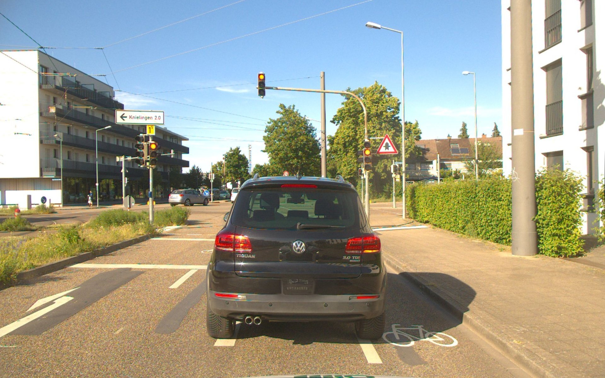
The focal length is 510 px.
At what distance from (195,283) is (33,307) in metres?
2.53

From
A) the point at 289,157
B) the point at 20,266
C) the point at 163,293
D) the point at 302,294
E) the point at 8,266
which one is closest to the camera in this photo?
the point at 302,294

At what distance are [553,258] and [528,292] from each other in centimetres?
363

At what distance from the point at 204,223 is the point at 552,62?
15347 mm

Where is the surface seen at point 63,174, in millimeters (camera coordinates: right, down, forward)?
(-26668, -1161, 55668)

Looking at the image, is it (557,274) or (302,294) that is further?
(557,274)

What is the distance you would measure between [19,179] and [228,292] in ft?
202

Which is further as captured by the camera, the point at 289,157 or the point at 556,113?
the point at 289,157

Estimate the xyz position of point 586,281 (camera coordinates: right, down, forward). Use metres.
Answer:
(4.22, 1.38, 7.69)

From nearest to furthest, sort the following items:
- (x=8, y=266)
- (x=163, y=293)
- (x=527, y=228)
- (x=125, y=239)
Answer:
(x=163, y=293)
(x=8, y=266)
(x=527, y=228)
(x=125, y=239)

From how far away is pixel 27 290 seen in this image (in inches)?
301

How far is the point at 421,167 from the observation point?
234 feet

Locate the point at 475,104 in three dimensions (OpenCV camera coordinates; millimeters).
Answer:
(10478, -4835, 31692)

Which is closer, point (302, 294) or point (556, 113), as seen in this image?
point (302, 294)

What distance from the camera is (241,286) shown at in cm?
477

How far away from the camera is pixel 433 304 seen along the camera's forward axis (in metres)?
7.16

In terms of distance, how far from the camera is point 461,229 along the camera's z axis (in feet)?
52.9

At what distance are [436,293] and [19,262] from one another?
6.77 m

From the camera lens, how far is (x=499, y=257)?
34.2 ft

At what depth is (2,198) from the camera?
57347 mm

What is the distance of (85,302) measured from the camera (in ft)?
22.5

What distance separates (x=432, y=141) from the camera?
76.8m

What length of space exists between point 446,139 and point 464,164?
14.6 meters
